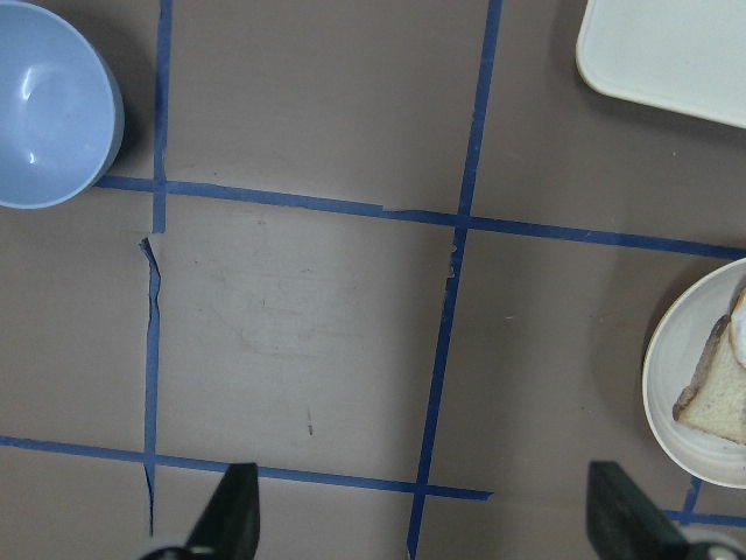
[request] Is the bread at (711, 405) left or right of the robot hand?
[reply] right
[request] Relative to my gripper, is the plate at (716, 460) on the left or the right?
[reply] right
[request] How much more must the gripper move forward for its fingers to be level with the bread at (711, 405) (centimetres)? No need to be exact. Leave out the unit.
[reply] 28
